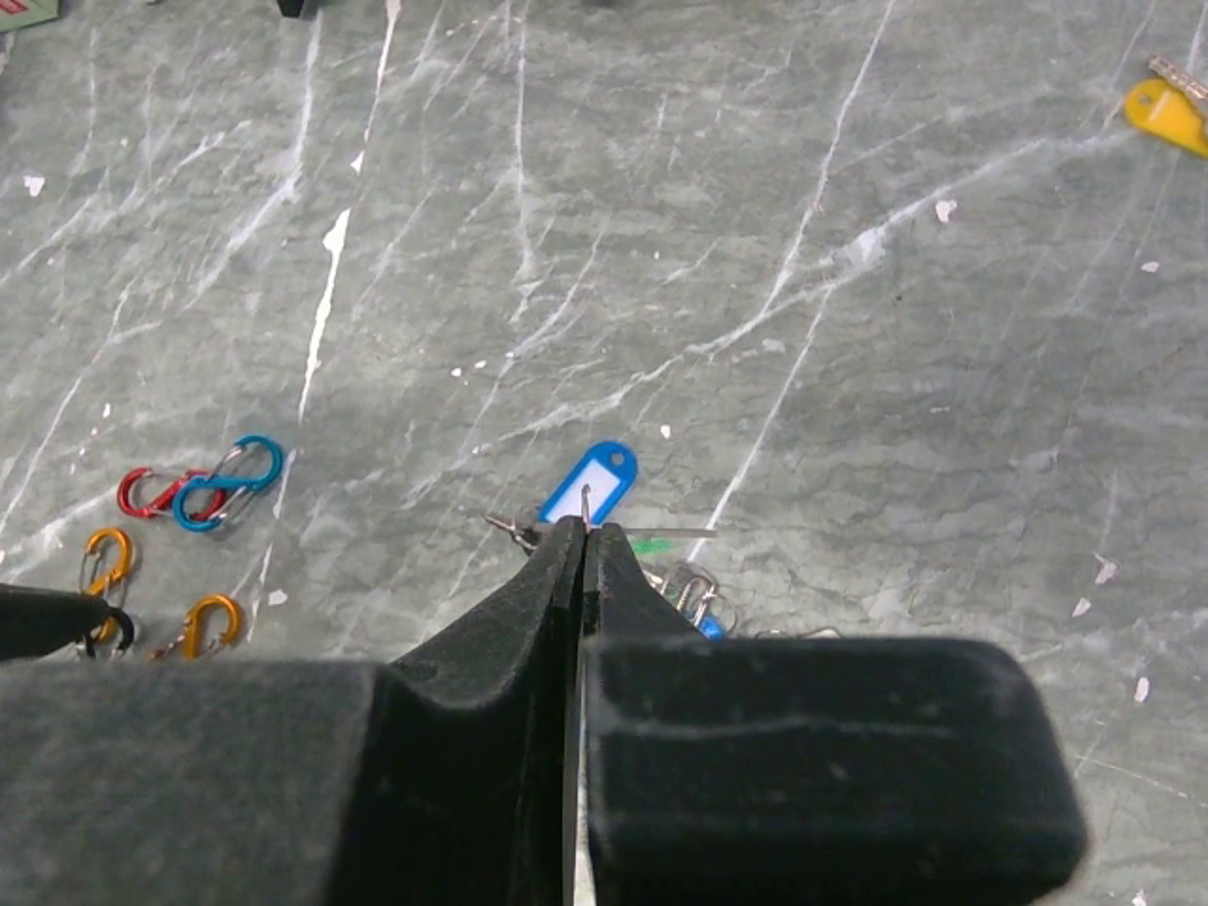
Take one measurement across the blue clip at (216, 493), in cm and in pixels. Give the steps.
Physical span ~ 5.3 cm
Endpoints: (179, 524), (276, 443)
Span in the image = sqrt((276 - 179)**2 + (524 - 443)**2) = 126 px
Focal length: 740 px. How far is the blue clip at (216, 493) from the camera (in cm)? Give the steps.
Depth = focal length * physical span / span in the image = 740 * 5.3 / 126 = 31.1 cm
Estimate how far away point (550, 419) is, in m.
0.305
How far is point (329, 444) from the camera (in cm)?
32.0
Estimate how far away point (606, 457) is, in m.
0.296
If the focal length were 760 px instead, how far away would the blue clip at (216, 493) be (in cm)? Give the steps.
Depth = focal length * physical span / span in the image = 760 * 5.3 / 126 = 32.0 cm
